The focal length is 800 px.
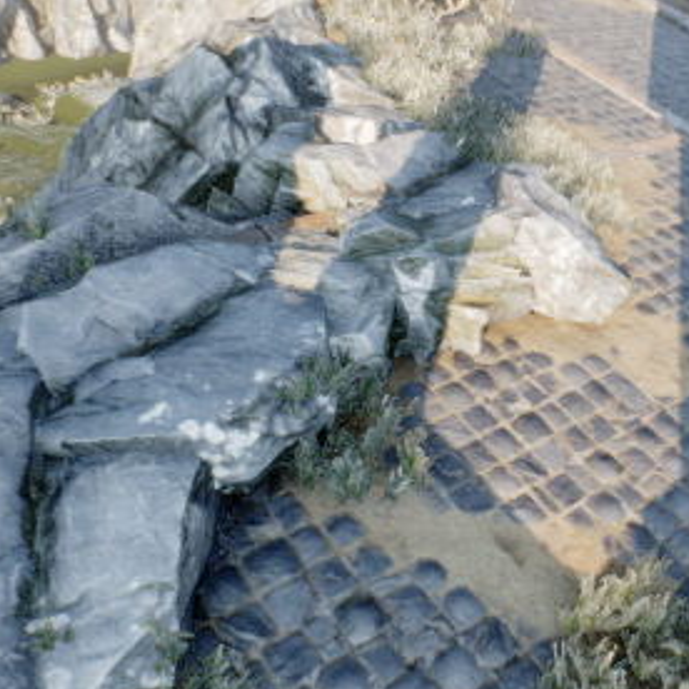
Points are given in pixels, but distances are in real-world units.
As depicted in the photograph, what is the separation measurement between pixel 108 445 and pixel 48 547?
577mm

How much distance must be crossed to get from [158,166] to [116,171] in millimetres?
519

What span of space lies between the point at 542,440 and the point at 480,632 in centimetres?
152

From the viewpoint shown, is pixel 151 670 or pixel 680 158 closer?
pixel 151 670

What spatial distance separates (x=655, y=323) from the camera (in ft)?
21.5

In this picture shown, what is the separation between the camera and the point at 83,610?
13.1ft

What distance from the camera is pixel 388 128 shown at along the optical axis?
7.72 meters

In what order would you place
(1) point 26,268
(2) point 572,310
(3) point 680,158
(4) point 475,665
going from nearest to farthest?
(4) point 475,665 → (1) point 26,268 → (2) point 572,310 → (3) point 680,158

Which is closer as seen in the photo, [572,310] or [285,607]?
[285,607]

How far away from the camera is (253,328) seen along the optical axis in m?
5.42

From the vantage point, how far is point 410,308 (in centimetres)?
578

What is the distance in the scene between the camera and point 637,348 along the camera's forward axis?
6274 millimetres

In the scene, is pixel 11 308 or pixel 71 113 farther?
pixel 71 113

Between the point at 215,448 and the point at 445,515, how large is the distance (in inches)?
54.9

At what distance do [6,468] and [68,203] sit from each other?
2.71 meters

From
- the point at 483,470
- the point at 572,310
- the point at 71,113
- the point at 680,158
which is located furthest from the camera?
the point at 71,113

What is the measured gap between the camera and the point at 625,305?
6693 mm

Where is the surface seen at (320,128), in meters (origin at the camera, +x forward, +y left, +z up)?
(7.82, 0.19, 2.14)

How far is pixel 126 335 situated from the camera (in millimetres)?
5289

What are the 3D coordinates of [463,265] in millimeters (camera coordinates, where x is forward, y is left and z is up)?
(6001, -929, 612)

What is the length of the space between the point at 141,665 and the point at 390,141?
5.26 meters

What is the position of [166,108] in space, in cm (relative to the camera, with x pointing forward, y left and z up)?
(878, 184, 255)

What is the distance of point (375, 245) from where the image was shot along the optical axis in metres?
6.05
